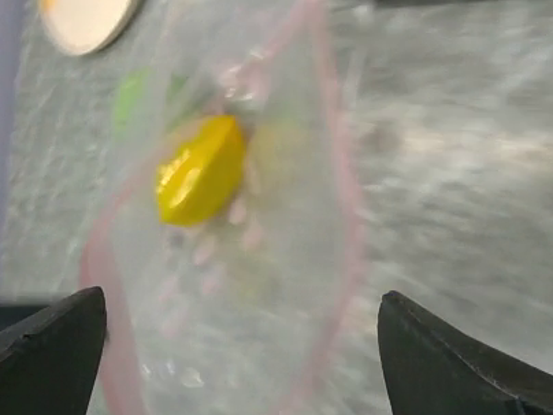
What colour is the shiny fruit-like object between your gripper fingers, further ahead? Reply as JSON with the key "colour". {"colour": "yellow"}
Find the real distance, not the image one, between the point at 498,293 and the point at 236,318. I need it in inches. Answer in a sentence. That's roughly 7.8 inches.
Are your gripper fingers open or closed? Open
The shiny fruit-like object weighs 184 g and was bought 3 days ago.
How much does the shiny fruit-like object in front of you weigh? 184 g
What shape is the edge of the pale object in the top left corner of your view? Rounded, curved
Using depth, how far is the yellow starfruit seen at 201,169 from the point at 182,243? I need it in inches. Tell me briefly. About 3.9 inches, straight-line.
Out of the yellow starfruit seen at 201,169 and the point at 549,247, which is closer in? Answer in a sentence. The closer one is the point at 549,247.
